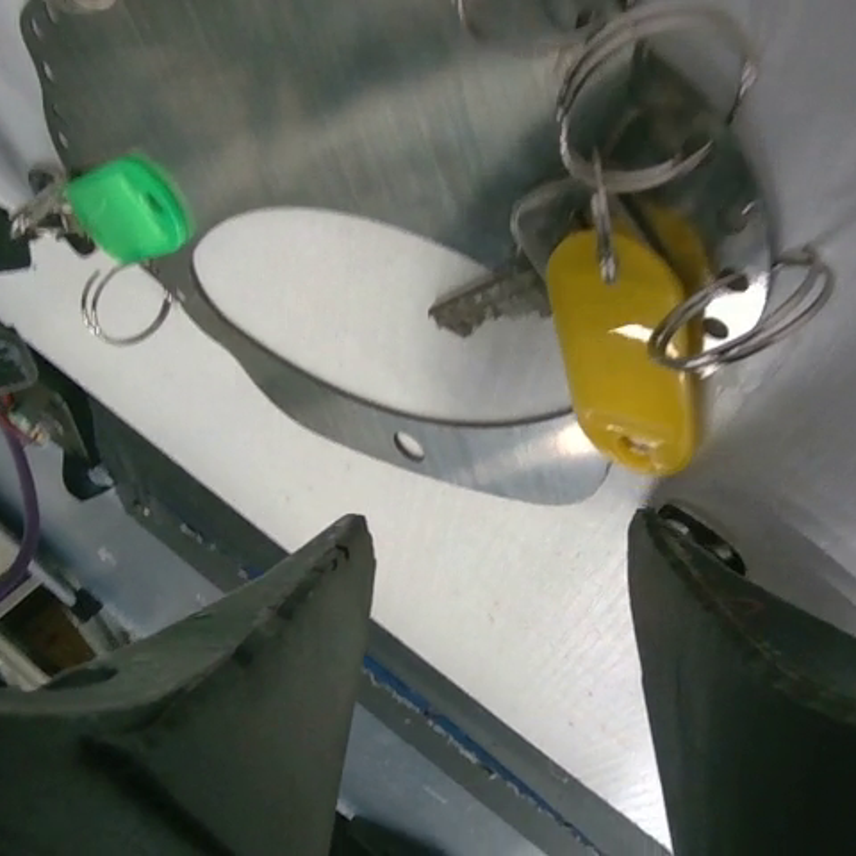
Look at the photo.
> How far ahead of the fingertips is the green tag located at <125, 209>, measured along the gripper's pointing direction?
73 millimetres.
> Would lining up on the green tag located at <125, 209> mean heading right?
Nope.
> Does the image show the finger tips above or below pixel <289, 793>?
Above.
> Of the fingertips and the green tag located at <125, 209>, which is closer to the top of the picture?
The green tag located at <125, 209>.
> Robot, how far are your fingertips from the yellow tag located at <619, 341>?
51 millimetres.
